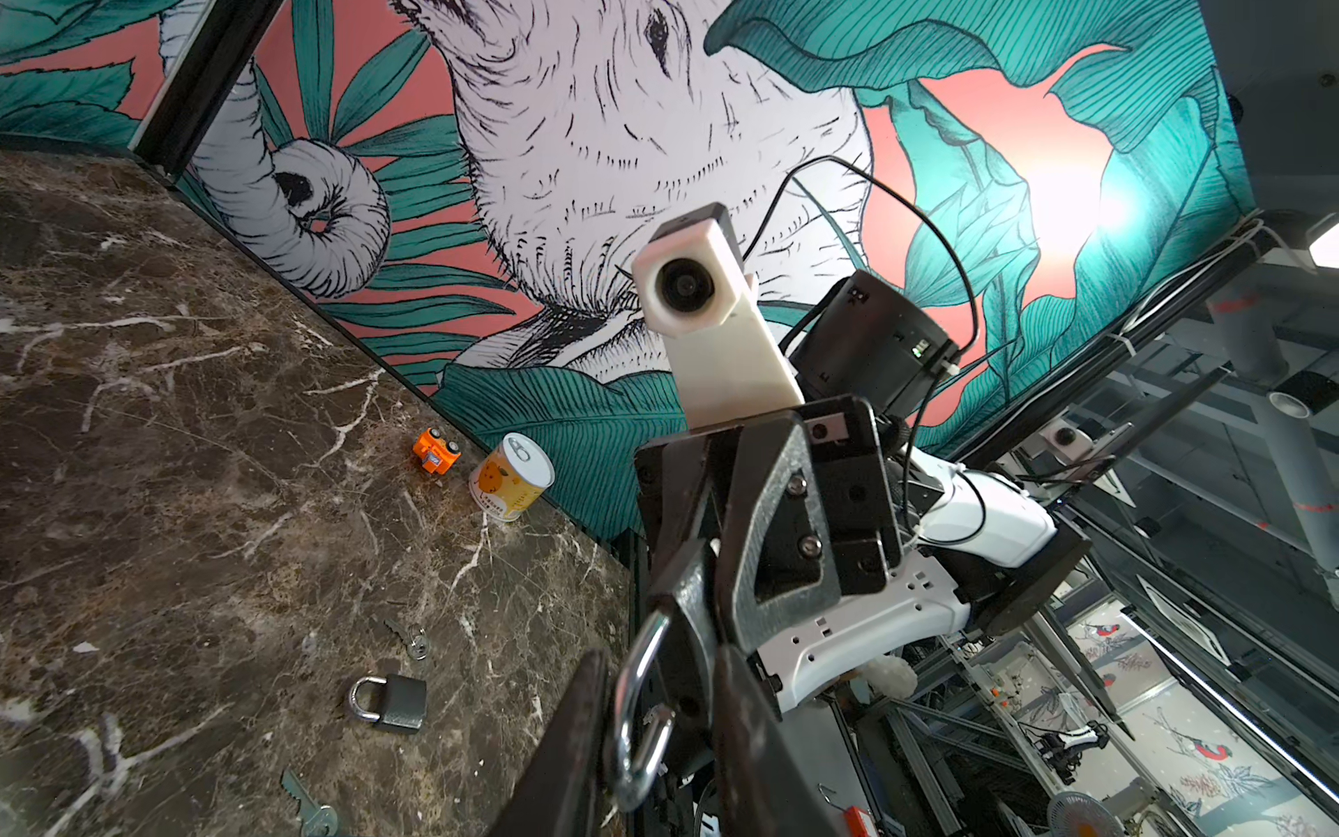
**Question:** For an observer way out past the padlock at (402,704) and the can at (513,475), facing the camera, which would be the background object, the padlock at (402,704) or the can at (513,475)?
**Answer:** the padlock

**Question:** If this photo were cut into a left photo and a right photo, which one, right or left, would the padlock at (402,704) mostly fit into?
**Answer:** left

